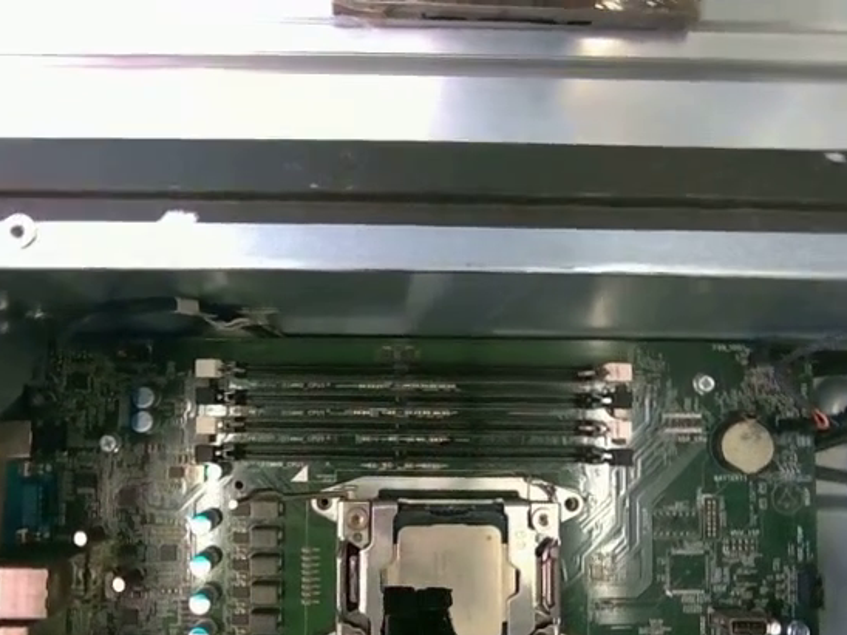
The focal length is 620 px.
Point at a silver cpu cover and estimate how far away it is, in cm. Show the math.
Position in the image: (479, 536)
Edge pixels: (337, 570), (560, 575)
Apparent size = sqrt((560 - 337)^2 + (575 - 570)^2) = 223 px
Real size ≈ 8.3 cm
Distance = focal length * real size / apparent size = 620 * 8.3 / 223 = 23.1 cm
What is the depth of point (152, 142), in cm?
8.6
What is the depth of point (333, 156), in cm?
8.6
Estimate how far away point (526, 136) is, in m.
0.267
